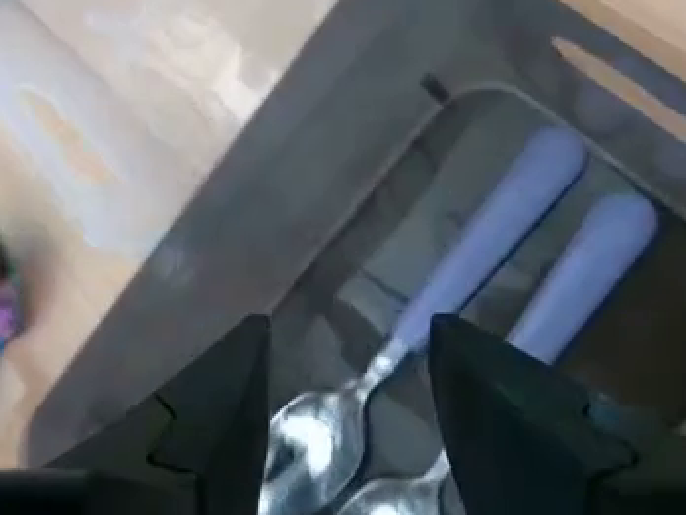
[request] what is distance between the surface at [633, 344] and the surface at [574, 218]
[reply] 4.2 cm
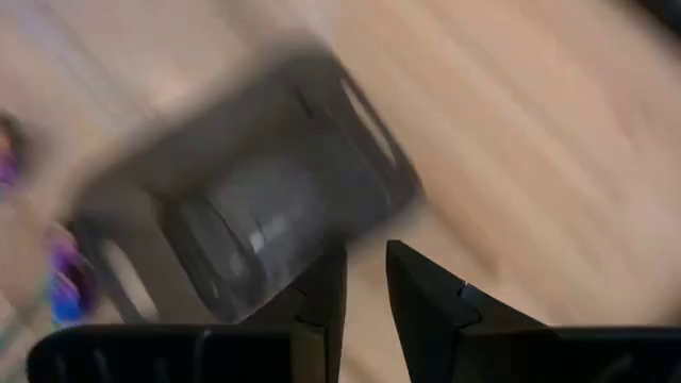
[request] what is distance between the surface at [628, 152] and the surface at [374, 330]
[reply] 25.8 cm
